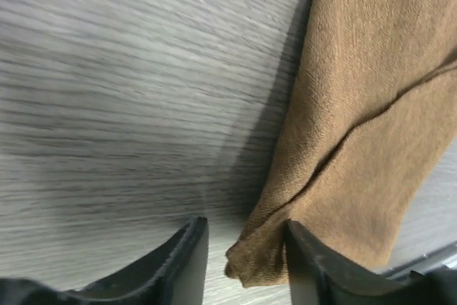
1. Is the tan-brown napkin @ (x=401, y=62) less than 30 centimetres away from the gripper tips or not?
Yes.
